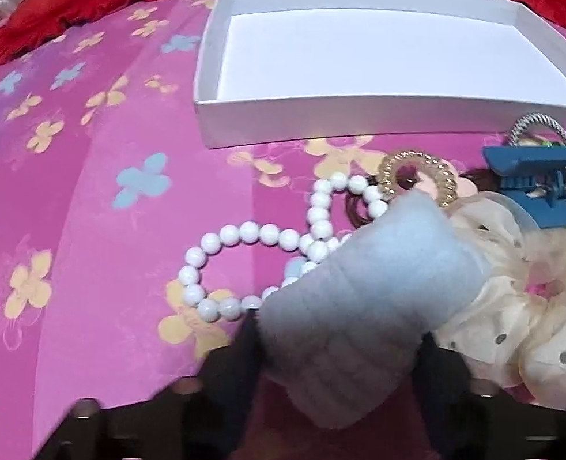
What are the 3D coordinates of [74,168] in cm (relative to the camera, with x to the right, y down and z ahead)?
(-13.9, -4.0, 20.4)

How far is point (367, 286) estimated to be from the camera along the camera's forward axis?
3.69 inches

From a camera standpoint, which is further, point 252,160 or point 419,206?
point 252,160

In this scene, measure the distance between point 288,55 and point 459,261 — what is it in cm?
22.2

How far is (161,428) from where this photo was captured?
0.065m

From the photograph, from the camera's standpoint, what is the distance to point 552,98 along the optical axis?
22.5 cm

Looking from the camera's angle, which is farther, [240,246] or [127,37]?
[127,37]

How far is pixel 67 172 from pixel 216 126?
0.362ft

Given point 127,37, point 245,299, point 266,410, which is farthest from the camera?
point 127,37

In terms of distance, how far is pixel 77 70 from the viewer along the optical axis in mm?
284

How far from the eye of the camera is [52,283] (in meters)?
0.159

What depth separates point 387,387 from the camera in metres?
0.095

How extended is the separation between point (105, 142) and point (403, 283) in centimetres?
21.0

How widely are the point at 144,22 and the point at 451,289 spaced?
1.319 ft

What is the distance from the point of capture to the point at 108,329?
0.473 ft

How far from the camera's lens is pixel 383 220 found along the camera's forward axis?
0.099 metres

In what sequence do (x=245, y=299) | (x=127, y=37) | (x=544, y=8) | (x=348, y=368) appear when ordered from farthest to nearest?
1. (x=544, y=8)
2. (x=127, y=37)
3. (x=245, y=299)
4. (x=348, y=368)

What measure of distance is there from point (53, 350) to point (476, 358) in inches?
7.24

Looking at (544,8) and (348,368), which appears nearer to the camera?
(348,368)

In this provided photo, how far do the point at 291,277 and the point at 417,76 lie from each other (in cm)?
18.2

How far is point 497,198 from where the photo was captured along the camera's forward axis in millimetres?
134

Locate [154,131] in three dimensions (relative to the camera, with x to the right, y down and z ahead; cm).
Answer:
(-8.4, -6.3, 21.4)

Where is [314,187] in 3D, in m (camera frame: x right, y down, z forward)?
(0.015, -0.020, 0.169)
